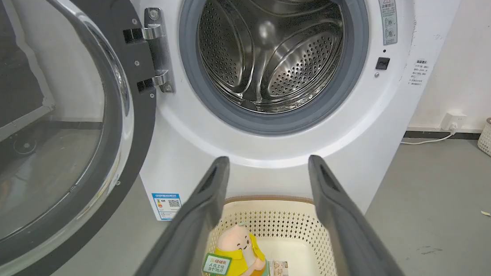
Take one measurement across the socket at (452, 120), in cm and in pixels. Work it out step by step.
Actual size ≈ 10.2 cm
Opposite edges: (442, 120), (464, 120)
Size in the image = 464 - 442 = 22 px
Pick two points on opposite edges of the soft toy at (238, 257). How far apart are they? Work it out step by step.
Actual size ≈ 10.2 cm
Opposite edges: (218, 238), (253, 271)
Size in the image = √((253 - 218)² + (271 - 238)²) = 48 px
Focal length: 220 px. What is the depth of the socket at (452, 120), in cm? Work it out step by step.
Distance = focal length × actual size / size in the image = 220 × 10.2 / 22 = 102.0 cm
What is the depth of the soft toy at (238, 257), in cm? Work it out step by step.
Distance = focal length × actual size / size in the image = 220 × 10.2 / 48 = 46.8 cm
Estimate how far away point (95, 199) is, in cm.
24.7
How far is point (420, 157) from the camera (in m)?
0.996
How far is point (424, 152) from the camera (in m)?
1.029
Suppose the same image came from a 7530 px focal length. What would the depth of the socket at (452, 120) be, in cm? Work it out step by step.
Distance = focal length × actual size / size in the image = 7530 × 10.2 / 22 = 3491.2 cm
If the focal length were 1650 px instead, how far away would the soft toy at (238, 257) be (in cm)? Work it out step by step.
Distance = focal length × actual size / size in the image = 1650 × 10.2 / 48 = 350.6 cm
